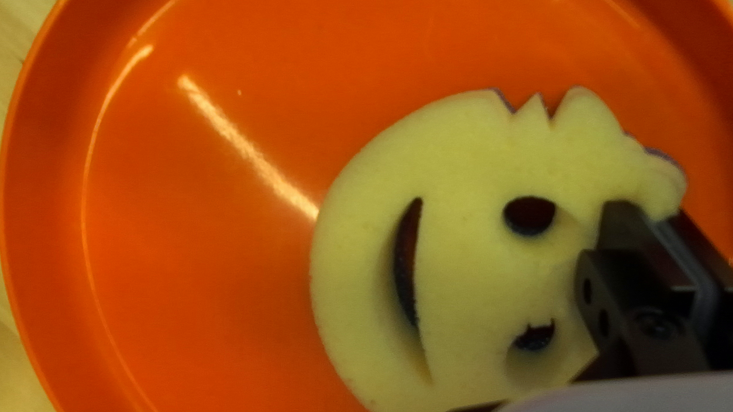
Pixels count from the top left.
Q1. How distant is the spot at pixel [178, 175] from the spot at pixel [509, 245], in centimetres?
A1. 11.8

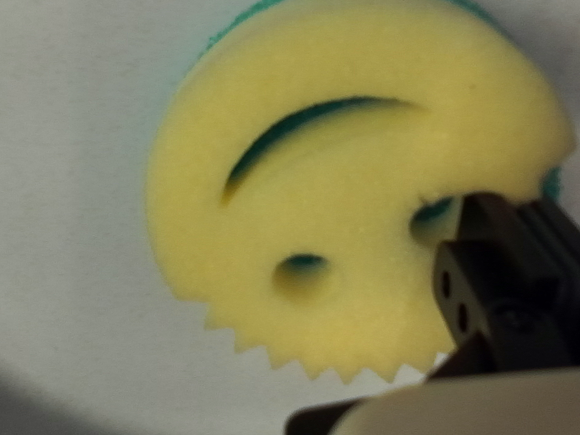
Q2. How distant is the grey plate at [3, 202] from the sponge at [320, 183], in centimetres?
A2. 10.2

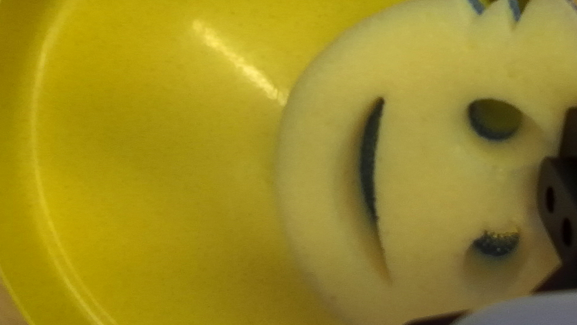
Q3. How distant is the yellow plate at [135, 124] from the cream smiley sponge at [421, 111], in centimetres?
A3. 15.3

